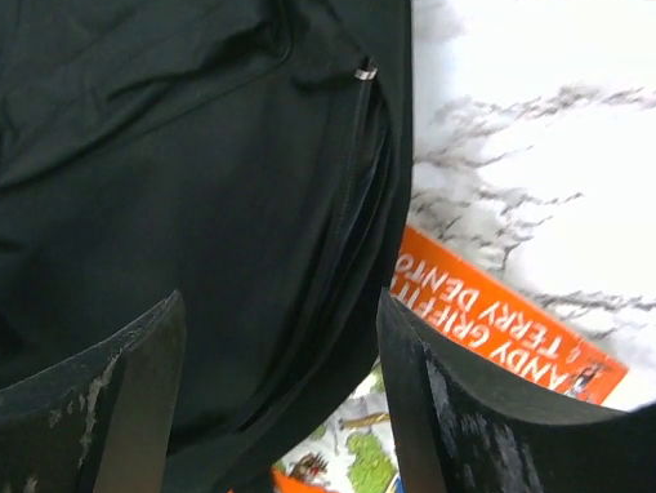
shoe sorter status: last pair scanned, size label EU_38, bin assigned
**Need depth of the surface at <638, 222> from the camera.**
~23.1 cm

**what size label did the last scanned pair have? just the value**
EU_38

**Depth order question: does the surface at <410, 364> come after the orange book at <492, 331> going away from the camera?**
nope

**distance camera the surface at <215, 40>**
~25.0 cm

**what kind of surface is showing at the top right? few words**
white marble-look, grey veins

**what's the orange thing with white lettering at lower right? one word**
book

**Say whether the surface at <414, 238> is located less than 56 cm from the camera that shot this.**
yep

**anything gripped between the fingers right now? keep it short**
no, jaws look open

